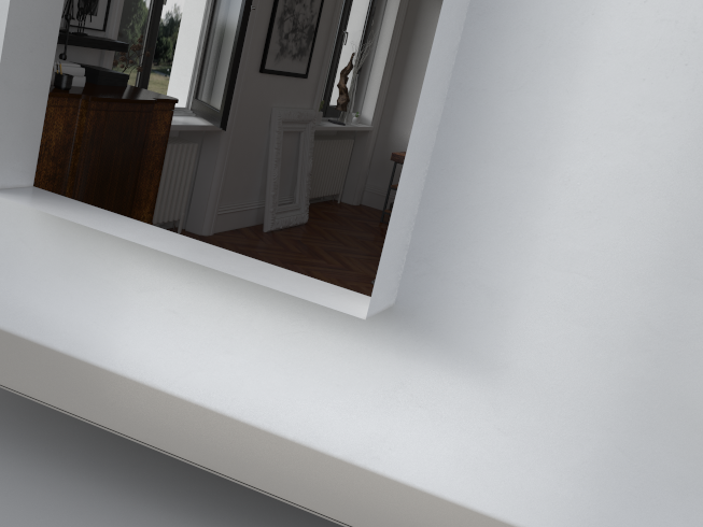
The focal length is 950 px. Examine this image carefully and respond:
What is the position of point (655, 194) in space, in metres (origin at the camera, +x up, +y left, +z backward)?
(0.23, -1.00, -3.11)

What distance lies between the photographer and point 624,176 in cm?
314

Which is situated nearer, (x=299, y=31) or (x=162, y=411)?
(x=162, y=411)

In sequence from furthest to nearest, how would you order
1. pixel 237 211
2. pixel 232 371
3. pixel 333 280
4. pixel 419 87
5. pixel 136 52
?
pixel 419 87 > pixel 237 211 > pixel 333 280 > pixel 136 52 > pixel 232 371

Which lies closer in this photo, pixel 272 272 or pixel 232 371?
pixel 272 272

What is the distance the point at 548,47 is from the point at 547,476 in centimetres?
150

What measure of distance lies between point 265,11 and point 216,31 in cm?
55

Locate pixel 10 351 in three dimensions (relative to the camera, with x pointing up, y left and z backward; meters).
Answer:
(-0.37, 1.46, -4.18)

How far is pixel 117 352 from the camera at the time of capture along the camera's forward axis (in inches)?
157

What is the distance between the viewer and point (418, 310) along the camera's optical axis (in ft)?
11.4

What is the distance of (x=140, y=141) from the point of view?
5.21m

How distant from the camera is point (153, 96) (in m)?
5.38

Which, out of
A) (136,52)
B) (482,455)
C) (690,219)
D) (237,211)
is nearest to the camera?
(690,219)

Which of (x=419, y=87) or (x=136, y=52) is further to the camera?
(x=419, y=87)

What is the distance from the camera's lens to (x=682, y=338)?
10.3ft

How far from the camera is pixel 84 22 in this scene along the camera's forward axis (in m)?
5.51

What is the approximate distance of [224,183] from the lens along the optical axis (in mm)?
7731

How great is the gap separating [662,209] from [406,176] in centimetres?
86

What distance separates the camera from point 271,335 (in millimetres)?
3704

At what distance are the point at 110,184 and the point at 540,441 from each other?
279cm

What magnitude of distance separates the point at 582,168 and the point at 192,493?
7.96 ft

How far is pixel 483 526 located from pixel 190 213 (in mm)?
4721

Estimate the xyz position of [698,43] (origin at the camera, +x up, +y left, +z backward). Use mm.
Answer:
(707, -1113, -2996)
